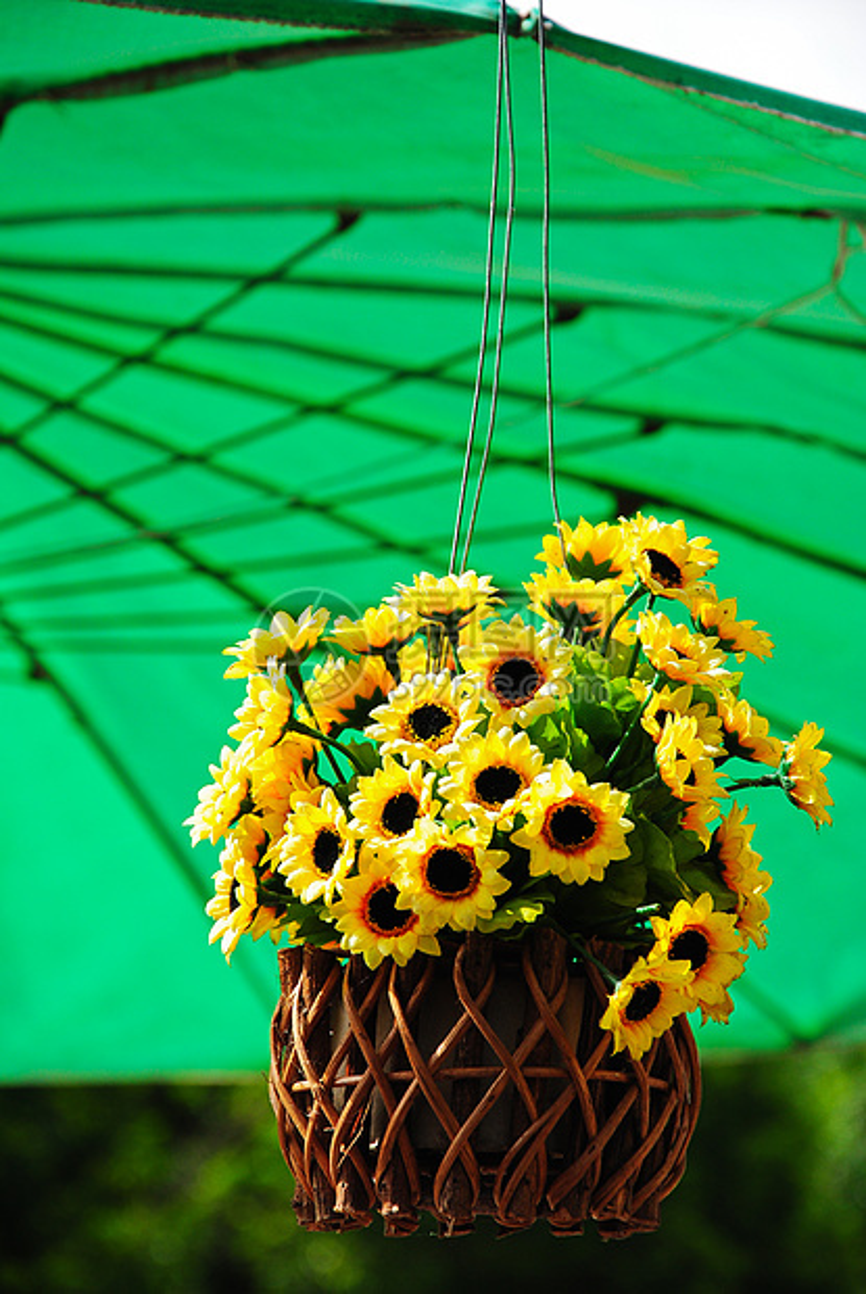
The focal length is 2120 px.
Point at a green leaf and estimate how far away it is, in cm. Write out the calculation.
Position in the image: (660, 865)
Edges: (641, 815), (675, 902)
Size in pixels = √((675 − 641)² + (902 − 815)²) = 93 px
Actual size ≈ 4.1 cm
Distance from the camera = focal length × actual size ÷ size in pixels = 2120 × 4.1 ÷ 93 = 93.5 cm
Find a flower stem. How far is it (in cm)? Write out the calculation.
Position in the image: (314, 731)
Edges: (286, 666), (341, 781)
Size in pixels = √((341 − 286)² + (781 − 666)²) = 127 px
Actual size ≈ 5.9 cm
Distance from the camera = focal length × actual size ÷ size in pixels = 2120 × 5.9 ÷ 127 = 98.5 cm
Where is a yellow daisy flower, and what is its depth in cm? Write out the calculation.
Position in the image: (238, 888)
Edges: (228, 961), (249, 815)
Size in pixels = √((249 − 228)² + (961 − 815)²) = 148 px
Actual size ≈ 6.7 cm
Distance from the camera = focal length × actual size ÷ size in pixels = 2120 × 6.7 ÷ 148 = 96.0 cm
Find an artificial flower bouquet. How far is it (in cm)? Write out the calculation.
Position in the image: (514, 773)
Edges: (201, 792), (827, 754)
Size in pixels = √((827 − 201)² + (792 − 754)²) = 627 px
Actual size ≈ 28.1 cm
Distance from the camera = focal length × actual size ÷ size in pixels = 2120 × 28.1 ÷ 627 = 95.0 cm
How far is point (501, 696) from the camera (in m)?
0.948
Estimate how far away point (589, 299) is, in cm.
131.8
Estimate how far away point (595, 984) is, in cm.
91.5
